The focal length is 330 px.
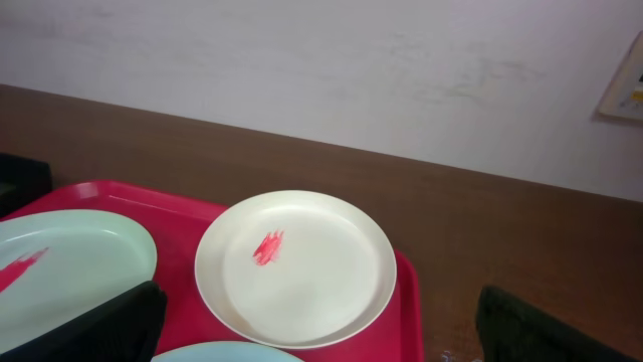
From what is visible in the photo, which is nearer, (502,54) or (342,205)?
(342,205)

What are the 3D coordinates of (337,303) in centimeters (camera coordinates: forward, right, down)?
(29.6, 1.7, 11.2)

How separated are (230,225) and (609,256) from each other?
0.487 m

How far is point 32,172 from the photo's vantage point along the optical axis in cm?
37.1

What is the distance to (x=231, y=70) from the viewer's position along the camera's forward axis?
0.605 m

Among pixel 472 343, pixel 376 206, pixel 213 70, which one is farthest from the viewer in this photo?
pixel 213 70

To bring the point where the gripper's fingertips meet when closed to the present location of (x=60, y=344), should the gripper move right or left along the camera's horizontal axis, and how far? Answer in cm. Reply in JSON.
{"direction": "left", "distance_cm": 4.7}

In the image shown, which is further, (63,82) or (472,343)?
(63,82)

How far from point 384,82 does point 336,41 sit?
4.27 inches

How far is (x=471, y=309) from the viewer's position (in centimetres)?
31.9

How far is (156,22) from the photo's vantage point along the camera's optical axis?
58.8 cm

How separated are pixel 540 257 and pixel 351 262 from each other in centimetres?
25.4

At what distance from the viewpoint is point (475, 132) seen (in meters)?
0.581

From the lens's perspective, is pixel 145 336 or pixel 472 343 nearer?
pixel 145 336

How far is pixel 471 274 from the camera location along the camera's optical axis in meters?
0.363

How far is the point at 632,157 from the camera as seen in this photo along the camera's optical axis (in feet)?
1.815

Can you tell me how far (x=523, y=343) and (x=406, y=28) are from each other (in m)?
0.540

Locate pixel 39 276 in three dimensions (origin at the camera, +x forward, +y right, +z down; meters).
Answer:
(0.281, -0.243, 0.084)

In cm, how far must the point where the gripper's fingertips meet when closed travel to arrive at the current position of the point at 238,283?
22.5

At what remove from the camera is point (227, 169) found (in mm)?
500

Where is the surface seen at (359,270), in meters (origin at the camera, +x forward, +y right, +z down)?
(0.329, 0.041, 0.092)

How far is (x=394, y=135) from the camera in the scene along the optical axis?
60.8cm

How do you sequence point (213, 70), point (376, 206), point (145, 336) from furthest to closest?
1. point (213, 70)
2. point (376, 206)
3. point (145, 336)

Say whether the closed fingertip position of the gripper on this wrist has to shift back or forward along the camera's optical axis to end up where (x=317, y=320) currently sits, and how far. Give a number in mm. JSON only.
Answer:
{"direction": "forward", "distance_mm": 184}

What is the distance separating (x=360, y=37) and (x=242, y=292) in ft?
1.452

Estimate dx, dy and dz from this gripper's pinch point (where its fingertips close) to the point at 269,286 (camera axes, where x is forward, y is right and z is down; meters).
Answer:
(0.208, -0.045, 0.064)

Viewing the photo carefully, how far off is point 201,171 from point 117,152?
142mm
